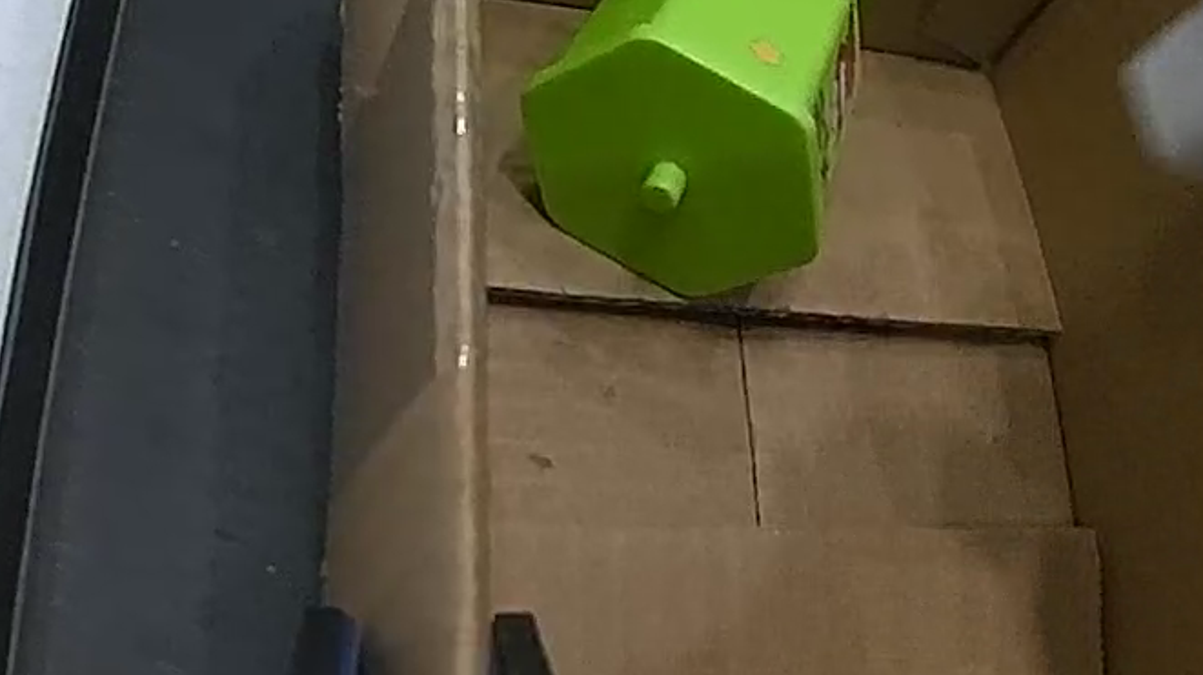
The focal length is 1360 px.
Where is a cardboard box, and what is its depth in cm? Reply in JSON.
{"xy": [1072, 468], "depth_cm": 24.6}
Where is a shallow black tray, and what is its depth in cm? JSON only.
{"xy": [151, 501], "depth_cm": 21.9}
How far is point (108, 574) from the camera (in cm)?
21.3
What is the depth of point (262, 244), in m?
0.242
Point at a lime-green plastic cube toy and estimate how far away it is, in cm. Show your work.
Location: (688, 122)
Edge pixels: (581, 29), (829, 171)
Size in pixels = √((829 − 581)² + (171 − 29)²) = 286 px
True size ≈ 4.6 cm
Distance from the camera = focal length × true size ÷ size in pixels = 1360 × 4.6 ÷ 286 = 21.9 cm
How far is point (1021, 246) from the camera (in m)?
0.260
